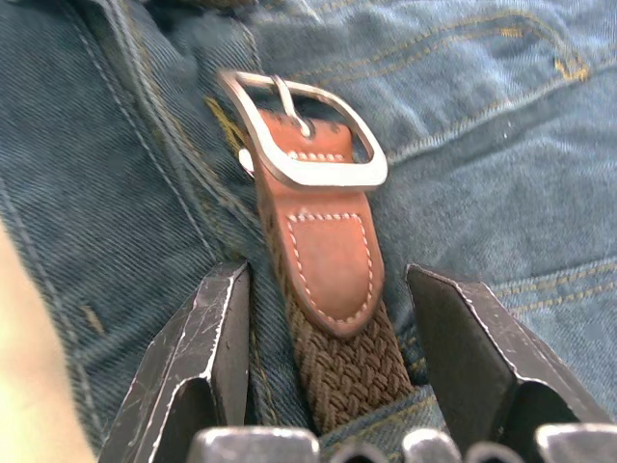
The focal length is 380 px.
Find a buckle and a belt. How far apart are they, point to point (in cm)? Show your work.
Buckle: at (299, 174), depth ≈ 9.3 cm
Belt: at (315, 214), depth ≈ 9.7 cm
Offset in the image plane ≈ 1.1 cm
Depth offset = 9.7 − 9.3 = 0.4 cm
Total distance = √(offset in the image plane² + depth offset²) = √(1.1² + 0.4²) = 1.2 cm
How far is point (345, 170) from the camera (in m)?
0.10
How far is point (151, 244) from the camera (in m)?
0.10
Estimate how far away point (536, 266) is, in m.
0.12
